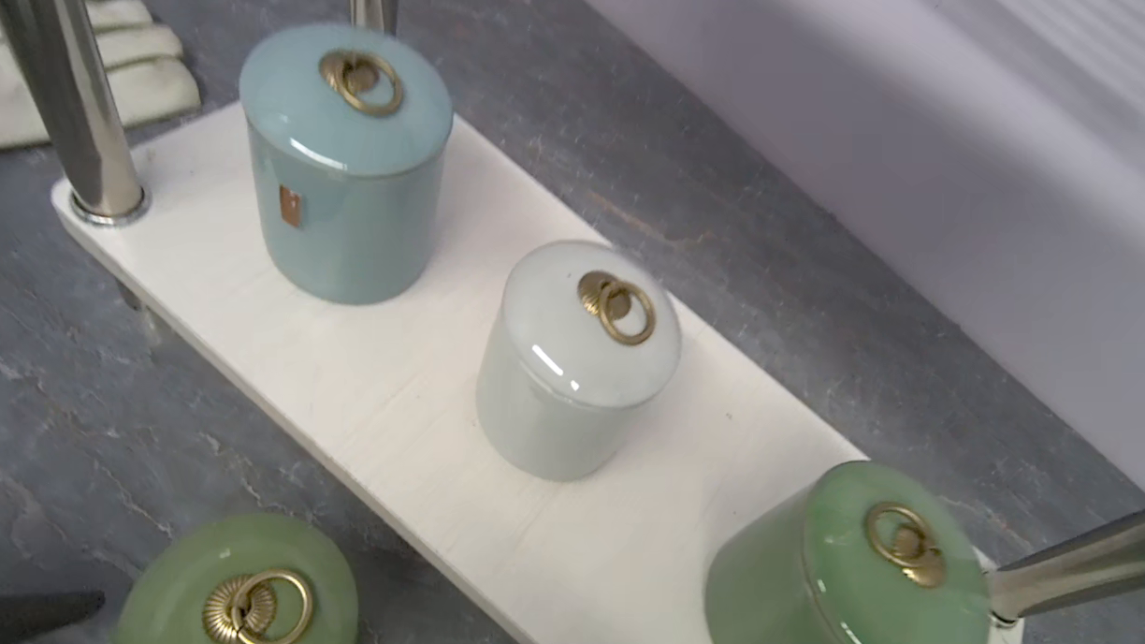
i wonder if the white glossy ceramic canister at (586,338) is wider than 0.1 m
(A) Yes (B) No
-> B
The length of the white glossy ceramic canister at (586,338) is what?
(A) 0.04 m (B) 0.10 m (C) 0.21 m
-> B
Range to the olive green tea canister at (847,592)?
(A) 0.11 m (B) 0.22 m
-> B
